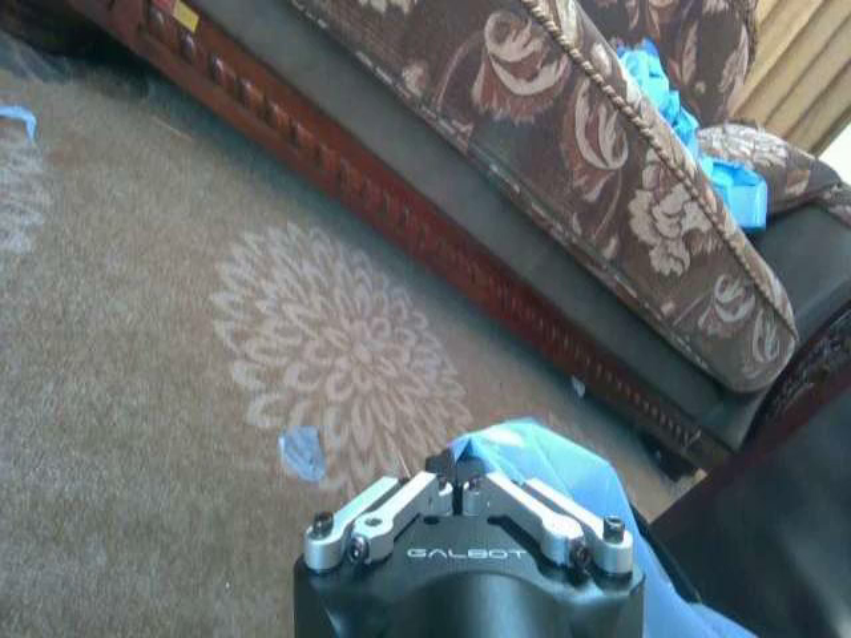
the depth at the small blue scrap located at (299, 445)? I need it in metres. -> 0.501
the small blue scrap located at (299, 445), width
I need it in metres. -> 0.047
